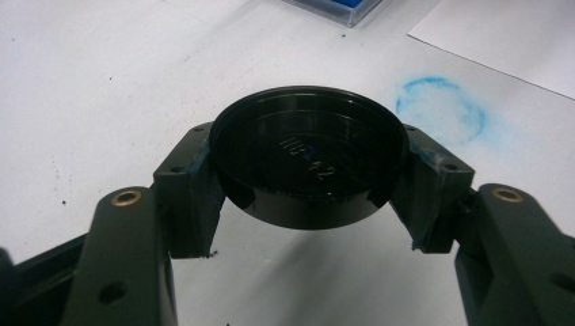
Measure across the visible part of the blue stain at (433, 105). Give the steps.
Physical size ≈ 4.7 cm
Endpoints: (403, 88), (481, 132)
Size in pixels = √((481 − 403)² + (132 − 88)²) = 90 px
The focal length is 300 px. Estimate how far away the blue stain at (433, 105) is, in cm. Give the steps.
Depth = focal length × physical size / size in pixels = 300 × 4.7 / 90 = 15.7 cm
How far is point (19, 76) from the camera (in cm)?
22.2
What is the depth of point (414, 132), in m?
0.098
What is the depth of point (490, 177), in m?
0.139
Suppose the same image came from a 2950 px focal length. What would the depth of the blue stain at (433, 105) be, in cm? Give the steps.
Depth = focal length × physical size / size in pixels = 2950 × 4.7 / 90 = 154.1 cm
